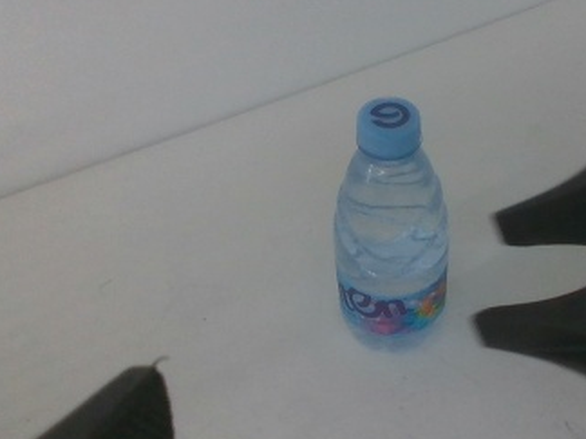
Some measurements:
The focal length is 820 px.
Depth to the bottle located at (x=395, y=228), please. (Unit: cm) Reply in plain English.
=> Roughly 41.8 cm.
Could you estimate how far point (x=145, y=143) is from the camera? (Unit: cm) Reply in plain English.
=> 66.3 cm.
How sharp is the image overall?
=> Slightly soft and grainy
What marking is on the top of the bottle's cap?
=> A dark swirl
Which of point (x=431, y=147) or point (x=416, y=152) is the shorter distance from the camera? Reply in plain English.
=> Point (x=416, y=152), by the look of it.
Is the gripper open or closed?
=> Open
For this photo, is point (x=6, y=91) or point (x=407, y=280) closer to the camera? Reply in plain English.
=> Closer: point (x=407, y=280)
